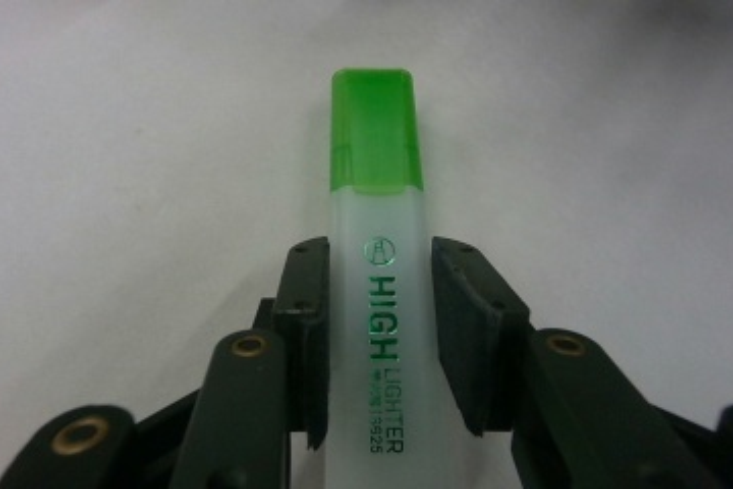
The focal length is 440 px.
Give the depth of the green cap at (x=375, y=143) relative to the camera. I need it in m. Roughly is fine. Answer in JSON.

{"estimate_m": 0.10}

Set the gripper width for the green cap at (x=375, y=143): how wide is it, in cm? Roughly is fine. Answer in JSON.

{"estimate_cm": 2}

